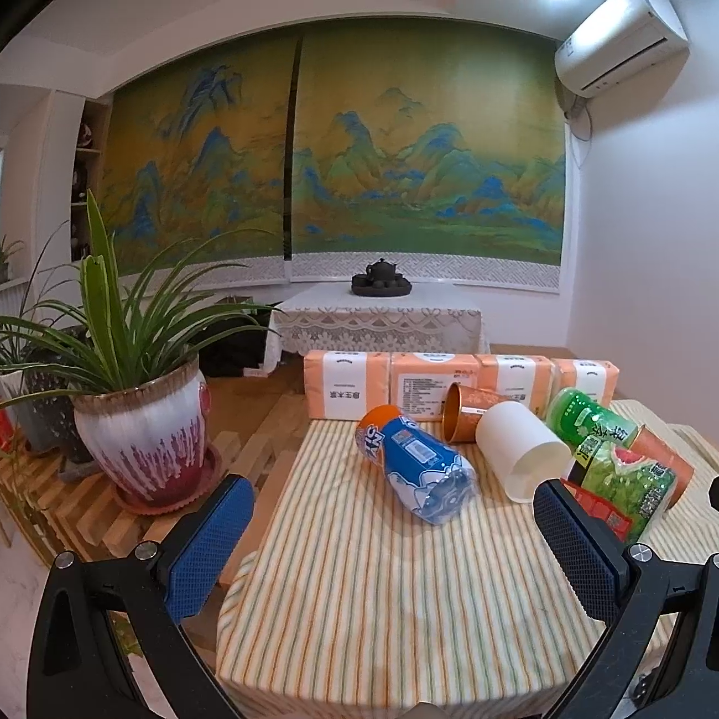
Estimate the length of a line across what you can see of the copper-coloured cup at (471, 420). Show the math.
Actual size ≈ 6.4 cm
Endpoints: (466, 443), (479, 389)
Size in the image = √((479 − 466)² + (443 − 389)²) = 56 px
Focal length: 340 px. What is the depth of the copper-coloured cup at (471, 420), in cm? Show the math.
Depth = focal length × actual size / size in the image = 340 × 6.4 / 56 = 38.9 cm
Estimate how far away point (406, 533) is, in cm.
27.5
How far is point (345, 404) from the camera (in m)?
0.44
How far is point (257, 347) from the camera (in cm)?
132.9
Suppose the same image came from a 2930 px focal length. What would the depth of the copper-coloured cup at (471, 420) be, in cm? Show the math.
Depth = focal length × actual size / size in the image = 2930 × 6.4 / 56 = 334.9 cm
